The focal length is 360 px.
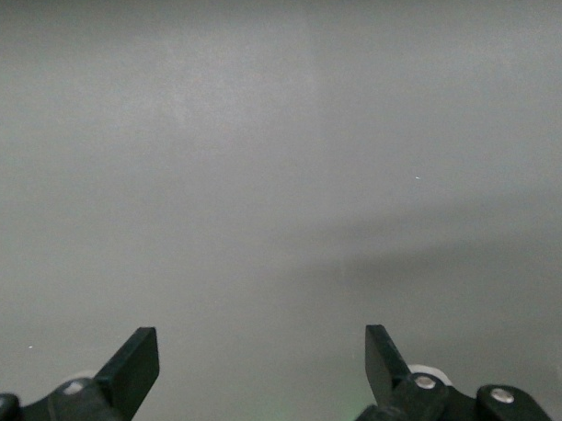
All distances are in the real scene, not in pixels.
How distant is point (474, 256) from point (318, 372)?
0.333 m

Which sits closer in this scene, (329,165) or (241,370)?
(329,165)

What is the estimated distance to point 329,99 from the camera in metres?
0.540

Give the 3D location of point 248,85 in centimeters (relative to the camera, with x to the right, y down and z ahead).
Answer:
(-4.8, -18.9, 53.9)

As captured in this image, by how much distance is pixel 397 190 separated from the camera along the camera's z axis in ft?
1.847

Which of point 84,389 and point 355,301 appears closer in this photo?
point 84,389

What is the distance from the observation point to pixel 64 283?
0.604m

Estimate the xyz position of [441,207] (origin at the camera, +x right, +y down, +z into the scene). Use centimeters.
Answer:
(25.8, -0.5, 56.7)

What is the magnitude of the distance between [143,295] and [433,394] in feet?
1.921

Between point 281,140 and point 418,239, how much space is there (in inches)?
10.73

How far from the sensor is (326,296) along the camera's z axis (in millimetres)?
598

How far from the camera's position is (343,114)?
0.544 metres

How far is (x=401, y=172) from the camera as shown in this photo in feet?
1.830

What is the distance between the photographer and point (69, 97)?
1.795ft

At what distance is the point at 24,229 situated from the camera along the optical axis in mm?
588

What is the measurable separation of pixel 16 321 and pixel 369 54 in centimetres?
73.5

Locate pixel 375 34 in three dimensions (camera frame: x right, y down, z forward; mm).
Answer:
(139, -259, 522)

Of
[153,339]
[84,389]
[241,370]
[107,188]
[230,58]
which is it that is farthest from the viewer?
[241,370]

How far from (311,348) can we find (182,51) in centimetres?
52.4

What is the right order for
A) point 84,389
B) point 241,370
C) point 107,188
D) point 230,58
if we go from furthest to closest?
point 241,370, point 107,188, point 230,58, point 84,389

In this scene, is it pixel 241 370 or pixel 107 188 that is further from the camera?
pixel 241 370

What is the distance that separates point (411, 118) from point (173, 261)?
0.444 m

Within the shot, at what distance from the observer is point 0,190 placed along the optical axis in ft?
1.890
